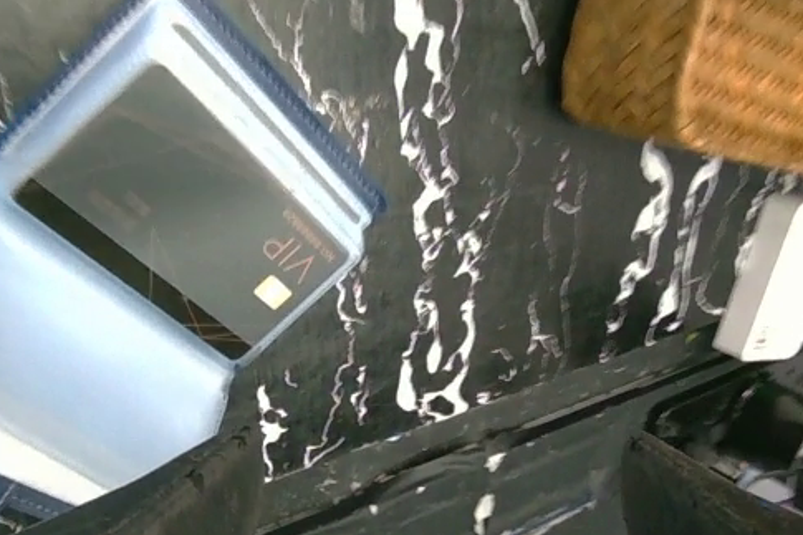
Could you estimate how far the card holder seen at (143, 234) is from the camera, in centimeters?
Around 20.5 cm
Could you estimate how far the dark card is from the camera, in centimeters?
Around 20.1 cm
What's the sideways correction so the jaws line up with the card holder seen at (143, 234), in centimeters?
Left 8.6 cm
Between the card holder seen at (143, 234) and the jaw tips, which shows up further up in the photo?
The card holder seen at (143, 234)
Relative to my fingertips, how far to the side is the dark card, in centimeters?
Left 8.0 cm
